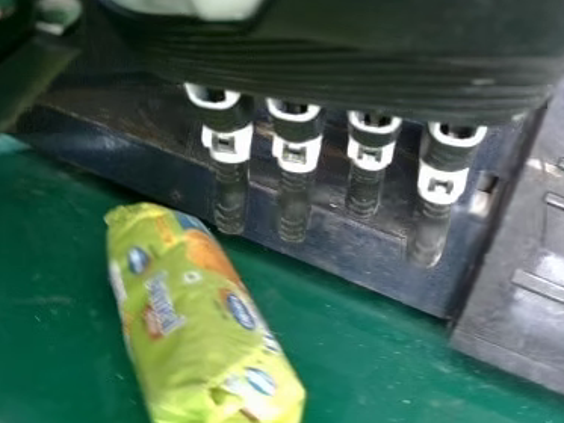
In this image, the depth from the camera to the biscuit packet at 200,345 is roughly 168mm.
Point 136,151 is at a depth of 354mm.
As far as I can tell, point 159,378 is 164mm from the camera.
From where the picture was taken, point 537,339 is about 253mm away.
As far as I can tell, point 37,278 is 255mm from the camera.
